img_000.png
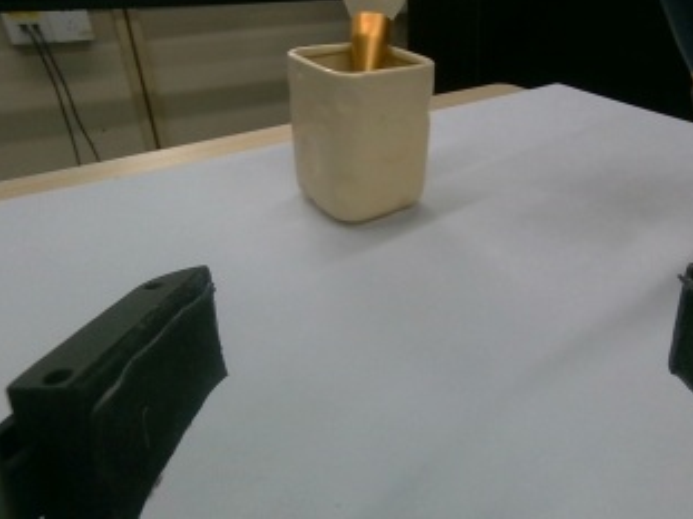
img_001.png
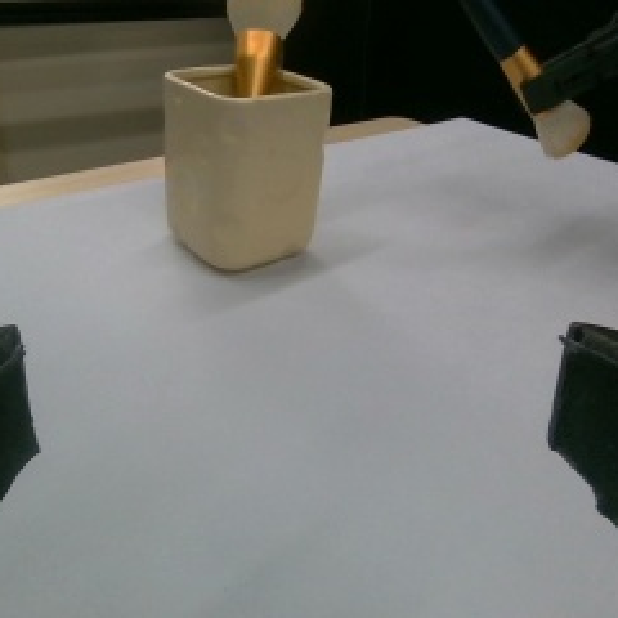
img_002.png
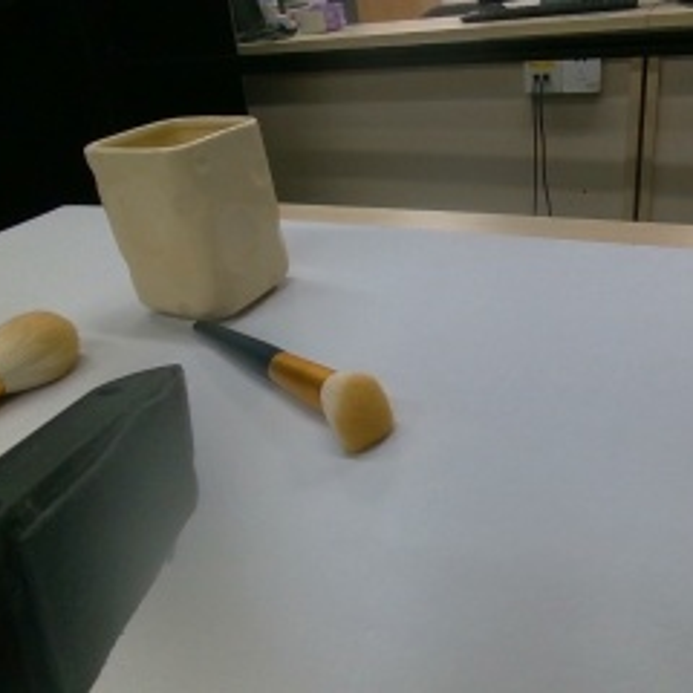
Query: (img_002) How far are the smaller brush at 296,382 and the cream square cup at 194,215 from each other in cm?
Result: 12.5 centimeters
